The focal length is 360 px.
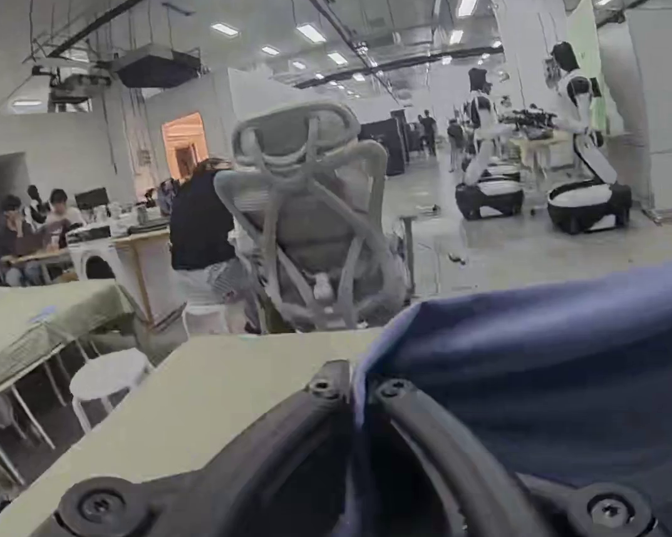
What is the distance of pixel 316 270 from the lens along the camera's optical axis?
3.736 feet

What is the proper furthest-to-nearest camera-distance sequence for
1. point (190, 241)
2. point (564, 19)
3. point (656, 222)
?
point (564, 19)
point (656, 222)
point (190, 241)

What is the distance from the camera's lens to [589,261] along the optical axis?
1.938 meters

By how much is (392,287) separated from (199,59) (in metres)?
6.938

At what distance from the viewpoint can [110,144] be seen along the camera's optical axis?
6.237 m

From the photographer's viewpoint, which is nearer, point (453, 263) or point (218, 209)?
point (218, 209)

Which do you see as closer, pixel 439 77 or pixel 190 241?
pixel 190 241

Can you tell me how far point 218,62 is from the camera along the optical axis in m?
6.415

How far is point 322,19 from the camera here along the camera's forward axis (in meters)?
6.132

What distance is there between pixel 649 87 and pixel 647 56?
0.253 meters

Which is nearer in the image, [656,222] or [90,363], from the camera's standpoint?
[90,363]

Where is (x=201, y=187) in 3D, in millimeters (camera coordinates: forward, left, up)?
(1384, 558, 322)

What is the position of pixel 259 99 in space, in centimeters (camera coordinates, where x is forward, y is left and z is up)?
(638.9, 155.0, 328.5)

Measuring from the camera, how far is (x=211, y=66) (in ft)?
20.955

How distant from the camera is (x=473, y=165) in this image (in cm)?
331.0

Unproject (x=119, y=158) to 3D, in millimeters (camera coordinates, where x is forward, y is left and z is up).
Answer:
(6244, 4485, 2109)

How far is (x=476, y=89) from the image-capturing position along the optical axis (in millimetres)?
3085

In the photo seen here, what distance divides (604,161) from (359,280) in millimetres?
2473

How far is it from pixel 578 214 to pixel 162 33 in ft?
24.594

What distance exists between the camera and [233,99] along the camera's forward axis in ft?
19.394

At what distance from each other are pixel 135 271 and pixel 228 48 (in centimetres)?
642.5

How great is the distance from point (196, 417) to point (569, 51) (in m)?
3.171

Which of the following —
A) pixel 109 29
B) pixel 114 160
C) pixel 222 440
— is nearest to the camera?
pixel 222 440
